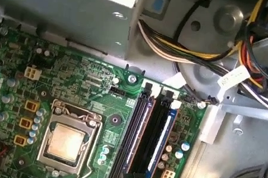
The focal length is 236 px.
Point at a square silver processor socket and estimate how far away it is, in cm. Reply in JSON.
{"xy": [67, 143], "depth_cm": 23.2}
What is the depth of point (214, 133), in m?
0.238
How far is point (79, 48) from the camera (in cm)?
23.2
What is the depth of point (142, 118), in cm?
21.3
